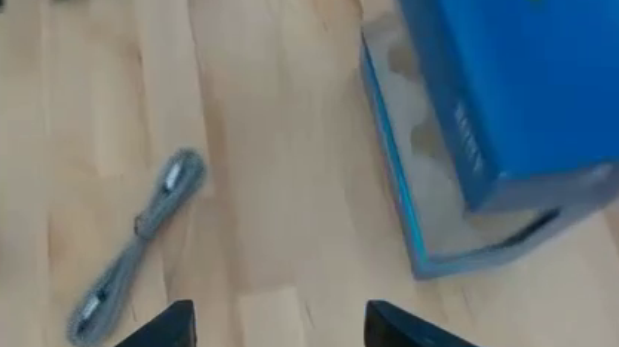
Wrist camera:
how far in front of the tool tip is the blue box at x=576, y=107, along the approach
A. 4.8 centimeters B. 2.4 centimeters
A. 4.8 centimeters
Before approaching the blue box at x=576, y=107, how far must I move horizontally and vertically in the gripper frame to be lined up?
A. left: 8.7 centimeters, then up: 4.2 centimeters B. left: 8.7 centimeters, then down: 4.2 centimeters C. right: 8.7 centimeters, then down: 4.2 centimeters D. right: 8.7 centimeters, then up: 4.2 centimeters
D. right: 8.7 centimeters, then up: 4.2 centimeters
